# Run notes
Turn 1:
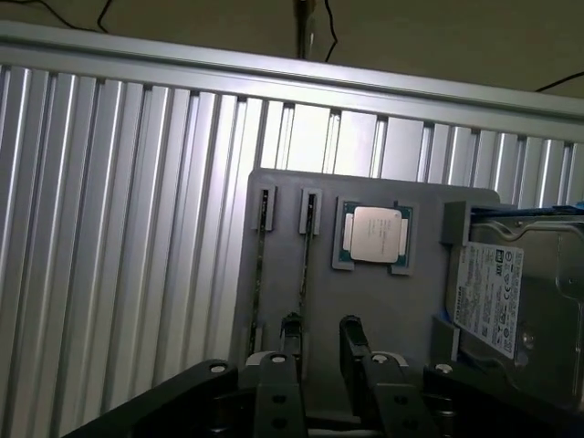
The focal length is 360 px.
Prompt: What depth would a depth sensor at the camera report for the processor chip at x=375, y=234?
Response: Approx. 27.8 centimeters.

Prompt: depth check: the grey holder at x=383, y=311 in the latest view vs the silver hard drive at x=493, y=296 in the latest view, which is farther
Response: The grey holder.

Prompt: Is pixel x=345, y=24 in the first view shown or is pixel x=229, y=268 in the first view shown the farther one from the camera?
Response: Pixel x=345, y=24 in the first view shown.

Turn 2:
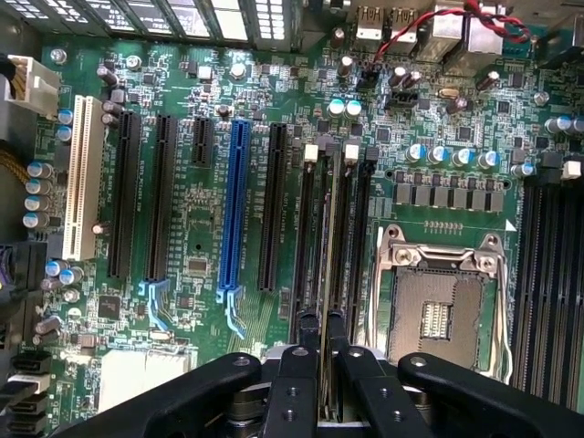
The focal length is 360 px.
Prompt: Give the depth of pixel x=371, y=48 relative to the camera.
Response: Approx. 19.4 centimeters.

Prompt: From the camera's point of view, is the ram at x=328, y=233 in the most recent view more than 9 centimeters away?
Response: Yes.

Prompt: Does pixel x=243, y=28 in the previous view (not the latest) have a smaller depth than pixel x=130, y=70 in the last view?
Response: No.

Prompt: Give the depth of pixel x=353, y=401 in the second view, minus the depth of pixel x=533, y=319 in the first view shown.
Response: -8.9 centimeters.

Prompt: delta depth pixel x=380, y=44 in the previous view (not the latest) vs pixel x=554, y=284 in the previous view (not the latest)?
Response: Approx. 90.7 centimeters.

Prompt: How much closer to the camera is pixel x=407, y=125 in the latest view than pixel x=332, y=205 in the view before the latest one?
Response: 9.2 centimeters.

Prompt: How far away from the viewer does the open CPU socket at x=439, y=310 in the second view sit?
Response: Approx. 19.8 centimeters.

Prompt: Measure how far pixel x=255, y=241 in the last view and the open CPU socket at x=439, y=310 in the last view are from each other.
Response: Approx. 10.9 centimeters.

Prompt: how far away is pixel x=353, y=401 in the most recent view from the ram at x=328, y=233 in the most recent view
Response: Approx. 10.8 centimeters.

